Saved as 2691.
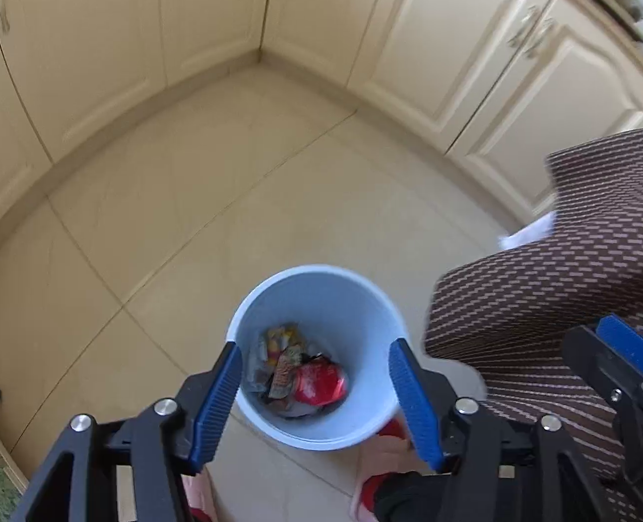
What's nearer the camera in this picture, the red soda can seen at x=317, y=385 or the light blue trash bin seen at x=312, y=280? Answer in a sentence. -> From the camera's viewpoint, the closer of the red soda can seen at x=317, y=385 and the light blue trash bin seen at x=312, y=280 is the light blue trash bin.
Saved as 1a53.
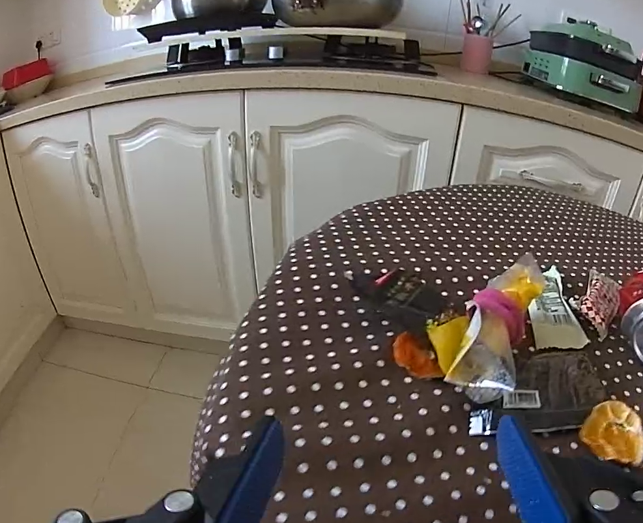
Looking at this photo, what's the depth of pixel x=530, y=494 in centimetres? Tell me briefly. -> The range from the camera to pixel x=530, y=494 is 7.5 cm.
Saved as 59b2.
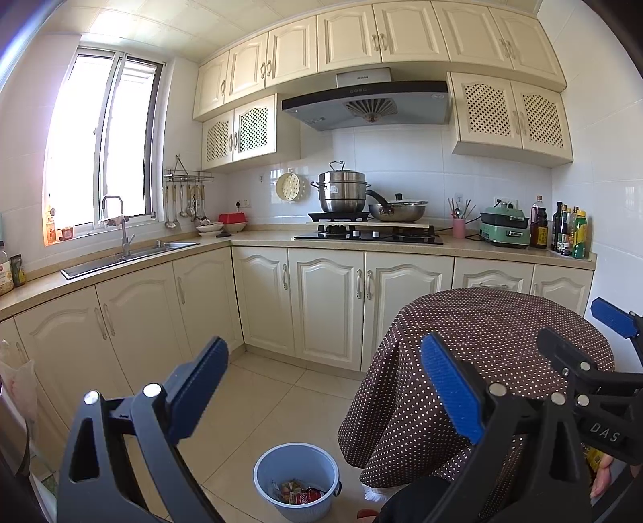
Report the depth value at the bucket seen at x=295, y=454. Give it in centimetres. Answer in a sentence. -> The camera sees the bucket seen at x=295, y=454 at a depth of 63.3 cm.
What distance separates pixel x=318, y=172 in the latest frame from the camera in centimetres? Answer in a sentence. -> The camera's distance to pixel x=318, y=172 in the latest frame comes out to 167.5 cm.
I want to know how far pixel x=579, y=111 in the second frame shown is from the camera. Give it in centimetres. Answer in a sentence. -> Seen from the camera, pixel x=579, y=111 in the second frame shown lies at a depth of 59.8 cm.
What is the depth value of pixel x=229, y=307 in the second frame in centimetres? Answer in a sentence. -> Pixel x=229, y=307 in the second frame sits 102.0 cm from the camera.
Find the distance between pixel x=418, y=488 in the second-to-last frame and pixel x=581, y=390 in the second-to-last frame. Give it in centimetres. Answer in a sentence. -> From pixel x=418, y=488 in the second-to-last frame to pixel x=581, y=390 in the second-to-last frame it is 10.5 cm.
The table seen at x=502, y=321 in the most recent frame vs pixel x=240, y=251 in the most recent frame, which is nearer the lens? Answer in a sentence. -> Between pixel x=240, y=251 in the most recent frame and the table seen at x=502, y=321 in the most recent frame, the nearer to the camera turns out to be the table seen at x=502, y=321 in the most recent frame.
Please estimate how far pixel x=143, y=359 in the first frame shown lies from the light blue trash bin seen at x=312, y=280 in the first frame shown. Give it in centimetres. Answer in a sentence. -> The straight-line distance between pixel x=143, y=359 in the first frame shown and the light blue trash bin seen at x=312, y=280 in the first frame shown is 40.9 cm.
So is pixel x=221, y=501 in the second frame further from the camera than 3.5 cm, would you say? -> Yep.
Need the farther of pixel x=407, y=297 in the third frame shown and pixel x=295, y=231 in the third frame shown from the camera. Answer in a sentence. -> Between pixel x=407, y=297 in the third frame shown and pixel x=295, y=231 in the third frame shown, the more distant from the lens is pixel x=295, y=231 in the third frame shown.
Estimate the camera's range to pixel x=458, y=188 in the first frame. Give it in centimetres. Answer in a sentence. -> From the look of it, pixel x=458, y=188 in the first frame is 95.4 cm from the camera.
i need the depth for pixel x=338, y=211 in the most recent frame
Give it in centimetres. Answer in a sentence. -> Pixel x=338, y=211 in the most recent frame has a depth from the camera of 135.7 cm.
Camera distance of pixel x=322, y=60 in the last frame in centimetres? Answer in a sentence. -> The camera depth at pixel x=322, y=60 in the last frame is 104.7 cm.
